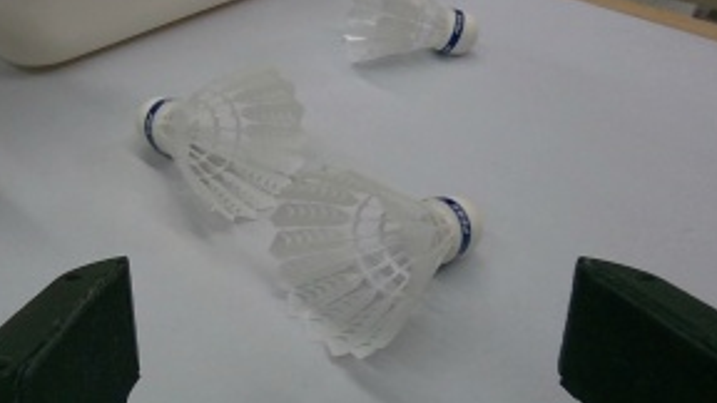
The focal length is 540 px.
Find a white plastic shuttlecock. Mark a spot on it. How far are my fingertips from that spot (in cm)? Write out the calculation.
Where the fingertips would meet: at (343, 282), depth: about 11.2 cm
White plastic shuttlecock: at (339, 257), depth: about 19.1 cm
Forward = object depth - fingertip depth = 19.1 - 11.2 = 7.9 cm
Right of the fingertips: about 0.5 cm
Down from the fingertips: about -0.4 cm
Straight-line distance = sqrt(forward^2 + right^2 + down^2) = sqrt(7.9^2 + 0.5^2 + (-0.4)^2) = 7.9 cm
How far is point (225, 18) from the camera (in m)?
0.381
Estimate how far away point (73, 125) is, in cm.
28.5
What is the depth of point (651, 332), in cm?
7.9
